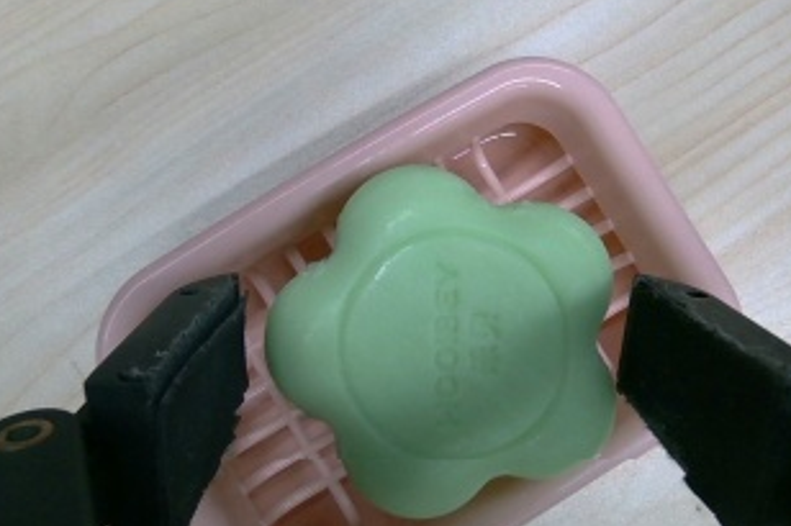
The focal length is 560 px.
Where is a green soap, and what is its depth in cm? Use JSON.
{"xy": [432, 332], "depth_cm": 8.2}
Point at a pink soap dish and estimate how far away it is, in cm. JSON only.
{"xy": [522, 129], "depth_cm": 13.4}
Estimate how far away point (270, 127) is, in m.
0.147
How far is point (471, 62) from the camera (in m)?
0.148
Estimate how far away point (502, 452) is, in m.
0.096
